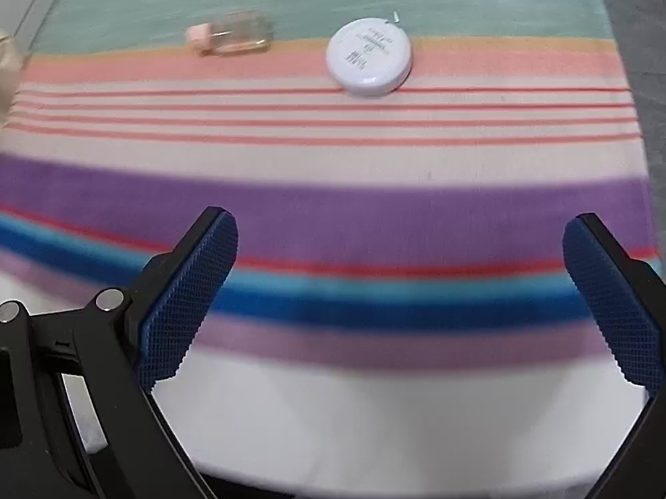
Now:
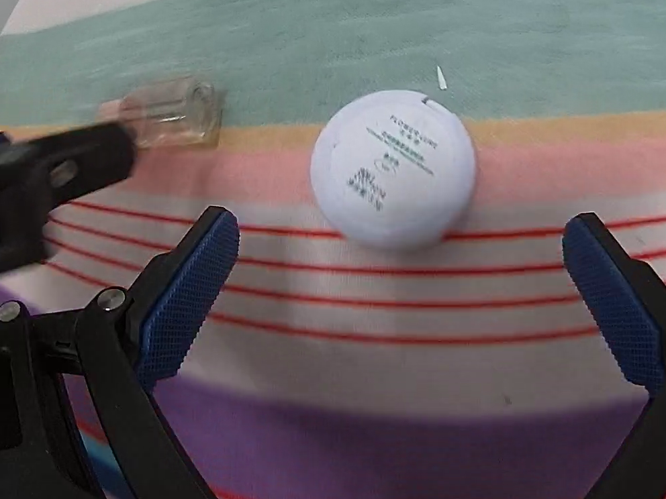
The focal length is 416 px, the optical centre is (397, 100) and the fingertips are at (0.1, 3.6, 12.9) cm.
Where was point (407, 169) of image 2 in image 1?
[376, 52]
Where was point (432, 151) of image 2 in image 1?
[389, 44]
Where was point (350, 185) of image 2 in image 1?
[347, 59]
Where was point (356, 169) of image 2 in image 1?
[350, 52]
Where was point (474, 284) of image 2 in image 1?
[409, 113]
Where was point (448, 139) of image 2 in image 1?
[397, 40]
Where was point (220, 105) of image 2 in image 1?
[270, 30]
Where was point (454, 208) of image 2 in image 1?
[399, 72]
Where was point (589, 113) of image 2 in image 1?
[478, 36]
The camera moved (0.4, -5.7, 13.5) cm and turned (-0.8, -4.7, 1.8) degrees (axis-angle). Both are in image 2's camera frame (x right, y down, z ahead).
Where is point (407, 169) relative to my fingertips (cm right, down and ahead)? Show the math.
In image 1: (376, 52)
Lens distortion: small
Corrected for the turn = (376, 52) rotated by (0.8, 4.7, -1.8) degrees = (409, 46)
Shift in y = 46 − 169 = -123 px
Pixels from centre = 46 − 100 = -54 px
Depth = (focal length × move down − pixels from centre × move ahead) ÷ shift = (416 × (-5.7) − (-54) × 13.5) ÷ (-123) = (-2371.2 − (-729)) ÷ (-123) = -1642.2 ÷ (-123) = 13.4 cm
Right of the camera = (x − centre x) × depth ÷ focal length = (407 − 397) × 13.4 ÷ 416 = 0.3 cm
Down from the camera = (y − centre y) × depth ÷ focal length = (169 − 100) × 13.4 ÷ 416 = 2.2 cm
Offset = (right, down, depth) − fingertips = (0.3, 2.2, 13.4) − (0.1, 3.6, 12.9) = (0.2, -1.4, 0.5) cm
Is that point where the fingertips would close? maybe
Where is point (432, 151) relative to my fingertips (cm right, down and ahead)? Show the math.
In image 1: (389, 44)
Lens distortion: small
Corrected for the turn = (389, 44) rotated by (0.8, 4.7, -1.8) degrees = (421, 38)
Shift in y = 38 − 151 = -113 px
Pixels from centre = 38 − 100 = -62 px
Depth = (focal length × move down − pixels from centre × move ahead) ÷ shift = (416 × (-5.7) − (-62) × 13.5) ÷ (-113) = (-2371.2 − (-837)) ÷ (-113) = -1534.2 ÷ (-113) = 13.6 cm
Right of the camera = (x − centre x) × depth ÷ focal length = (432 − 397) × 13.6 ÷ 416 = 1.1 cm
Down from the camera = (y − centre y) × depth ÷ focal length = (151 − 100) × 13.6 ÷ 416 = 1.7 cm
Offset = (right, down, depth) − fingertips = (1.1, 1.7, 13.6) − (0.1, 3.6, 12.9) = (1.0, -1.9, 0.7) cm
Is that point where the fingertips would close? maybe
